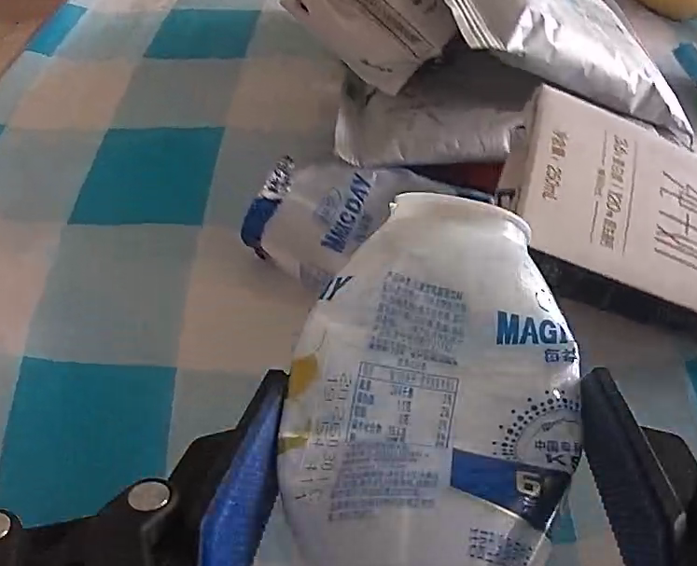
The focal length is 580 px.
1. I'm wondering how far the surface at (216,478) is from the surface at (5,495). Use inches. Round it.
4 inches
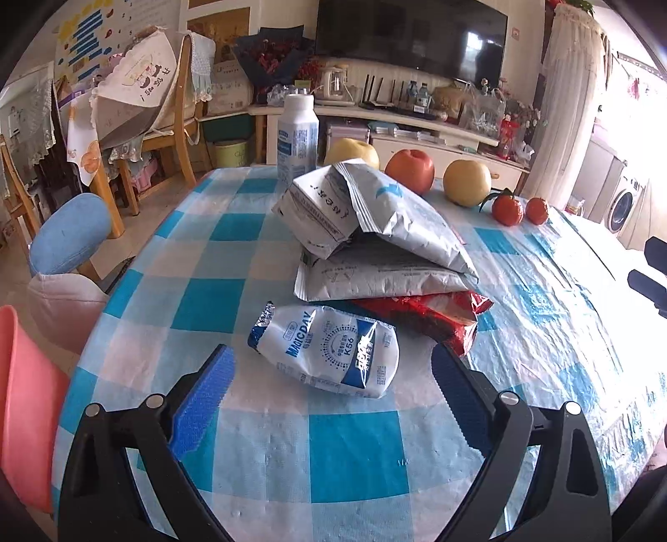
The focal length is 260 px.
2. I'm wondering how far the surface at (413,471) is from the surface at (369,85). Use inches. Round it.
67 inches
